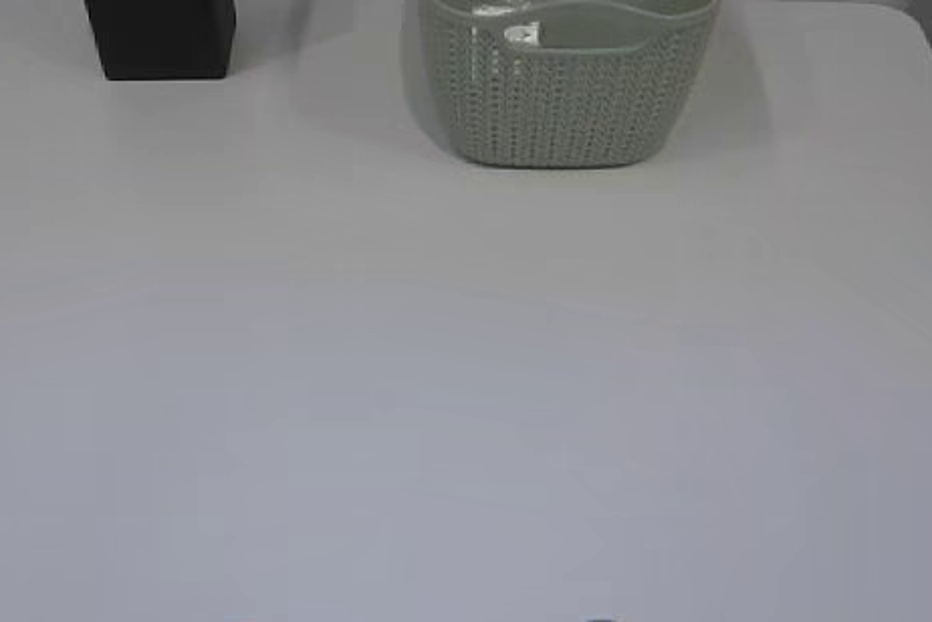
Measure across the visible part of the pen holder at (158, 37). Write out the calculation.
Real size: about 7.9 cm
Opposite edges: (95, 40), (233, 40)
Size in pixels = 233 - 95 = 138 px
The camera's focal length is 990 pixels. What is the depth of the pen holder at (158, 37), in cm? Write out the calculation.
Distance = focal length * real size / size in pixels = 990 * 7.9 / 138 = 56.7 cm
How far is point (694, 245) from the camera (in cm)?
50.6
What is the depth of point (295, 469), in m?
0.42
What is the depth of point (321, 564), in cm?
39.0
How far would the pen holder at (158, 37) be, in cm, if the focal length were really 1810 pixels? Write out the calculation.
Distance = focal length * real size / size in pixels = 1810 * 7.9 / 138 = 103.6 cm
